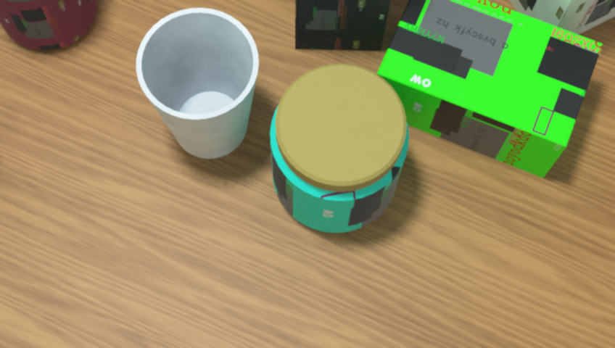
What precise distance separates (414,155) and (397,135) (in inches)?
3.98

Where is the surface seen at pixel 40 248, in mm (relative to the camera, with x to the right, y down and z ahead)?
(-174, 48, 660)

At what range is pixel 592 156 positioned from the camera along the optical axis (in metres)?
0.686

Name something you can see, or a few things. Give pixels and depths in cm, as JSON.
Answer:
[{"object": "box", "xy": [489, 79], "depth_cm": 63.6}, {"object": "jar", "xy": [338, 147], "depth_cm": 58.3}]

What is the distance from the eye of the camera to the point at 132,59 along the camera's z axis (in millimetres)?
705

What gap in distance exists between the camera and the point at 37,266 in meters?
0.656

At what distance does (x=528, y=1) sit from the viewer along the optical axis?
0.696 m

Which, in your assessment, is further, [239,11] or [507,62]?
[239,11]

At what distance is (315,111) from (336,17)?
0.098m

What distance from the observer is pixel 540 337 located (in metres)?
0.646

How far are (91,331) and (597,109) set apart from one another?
1.217 ft

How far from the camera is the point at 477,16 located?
0.650 metres

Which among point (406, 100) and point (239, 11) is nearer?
point (406, 100)

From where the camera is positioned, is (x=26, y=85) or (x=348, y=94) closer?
(x=348, y=94)

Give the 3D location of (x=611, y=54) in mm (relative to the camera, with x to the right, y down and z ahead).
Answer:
(214, -84, 711)

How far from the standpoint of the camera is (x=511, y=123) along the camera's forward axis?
2.055ft

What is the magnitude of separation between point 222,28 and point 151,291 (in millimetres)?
175

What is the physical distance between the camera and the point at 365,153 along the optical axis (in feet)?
1.910
